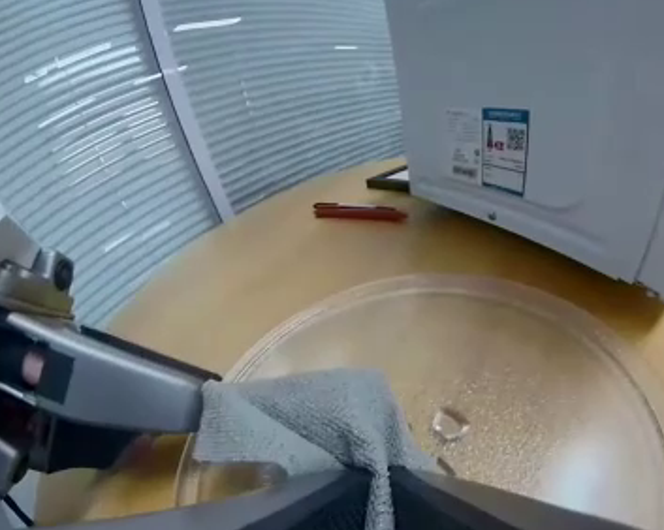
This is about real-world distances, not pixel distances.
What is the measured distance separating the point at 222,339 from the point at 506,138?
0.919 ft

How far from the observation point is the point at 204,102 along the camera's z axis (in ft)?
1.85

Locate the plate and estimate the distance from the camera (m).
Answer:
(565, 397), 0.102 m

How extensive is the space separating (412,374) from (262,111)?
70.5cm

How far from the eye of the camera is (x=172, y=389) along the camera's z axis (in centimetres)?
11.9

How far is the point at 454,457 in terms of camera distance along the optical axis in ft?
0.32

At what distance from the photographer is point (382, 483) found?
0.08 meters

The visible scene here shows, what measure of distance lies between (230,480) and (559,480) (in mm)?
161

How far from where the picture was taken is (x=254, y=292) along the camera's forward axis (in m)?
0.28

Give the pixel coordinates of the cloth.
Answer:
(311, 416)

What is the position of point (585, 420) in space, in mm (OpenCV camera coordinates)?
(120, 69, 88)

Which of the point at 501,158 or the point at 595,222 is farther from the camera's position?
the point at 501,158

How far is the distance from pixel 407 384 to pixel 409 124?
0.920ft

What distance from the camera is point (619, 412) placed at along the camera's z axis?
8.2 cm

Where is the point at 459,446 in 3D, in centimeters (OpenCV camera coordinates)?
(5.7, 8.1, 10.2)

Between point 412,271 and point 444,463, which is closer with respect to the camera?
point 444,463

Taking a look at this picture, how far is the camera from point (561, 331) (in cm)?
13.5

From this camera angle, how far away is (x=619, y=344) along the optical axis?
111mm

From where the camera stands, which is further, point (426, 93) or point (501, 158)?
point (426, 93)
